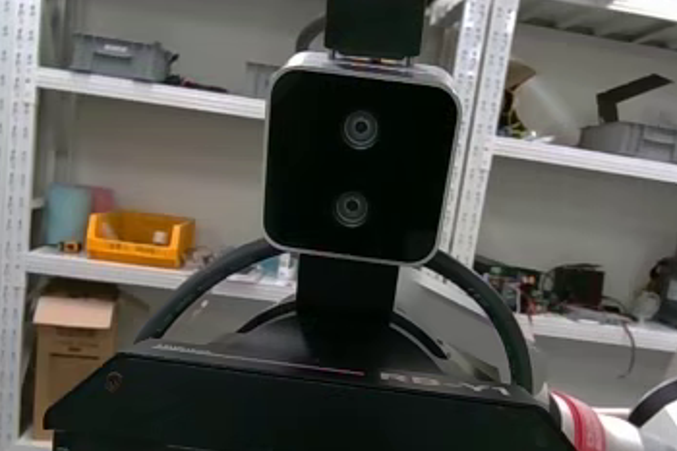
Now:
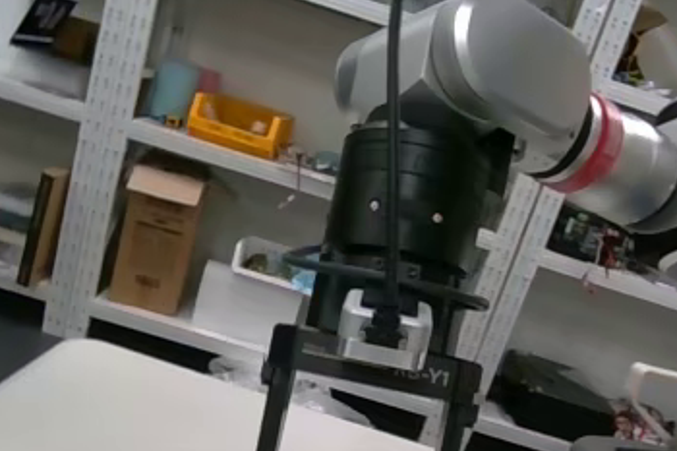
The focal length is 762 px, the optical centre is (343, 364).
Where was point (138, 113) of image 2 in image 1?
[33, 244]
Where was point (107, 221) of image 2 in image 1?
[18, 360]
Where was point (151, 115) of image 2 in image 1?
[48, 243]
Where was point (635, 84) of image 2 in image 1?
[519, 136]
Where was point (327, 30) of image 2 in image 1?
[212, 131]
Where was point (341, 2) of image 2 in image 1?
[221, 105]
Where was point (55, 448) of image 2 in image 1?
out of view
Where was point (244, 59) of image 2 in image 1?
[134, 172]
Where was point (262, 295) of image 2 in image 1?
hidden
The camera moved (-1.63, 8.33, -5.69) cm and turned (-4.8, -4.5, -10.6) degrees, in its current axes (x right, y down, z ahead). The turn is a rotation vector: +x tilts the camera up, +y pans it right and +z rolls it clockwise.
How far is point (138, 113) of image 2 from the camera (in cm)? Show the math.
Same point in image 1: (33, 244)
Lens distortion: small
Corrected for the turn = (33, 244) rotated by (4.8, 4.5, 10.6) degrees = (128, 133)
Disparity in y = 133 - 113 = 20 px
Pixels from centre = 133 - 364 = -231 px
Depth = (focal length * move down - pixels from centre * move ahead) / disparity = (762 * 8.33 - (-231) * (-5.69)) / 20 = (6347.46 - 1314.39) / 20 = 5033.07 / 20 = 251.7 cm
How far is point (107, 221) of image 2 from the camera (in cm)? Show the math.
Same point in image 1: (18, 360)
Lens distortion: small
Corrected for the turn = (18, 360) rotated by (4.8, 4.5, 10.6) degrees = (96, 244)
Disparity in y = 244 - 221 = 23 px
Pixels from centre = 244 - 364 = -120 px
Depth = (focal length * move down - pixels from centre * move ahead) / disparity = (762 * 8.33 - (-120) * (-5.69)) / 23 = (6347.46 - 682.8) / 23 = 5664.66 / 23 = 246.3 cm
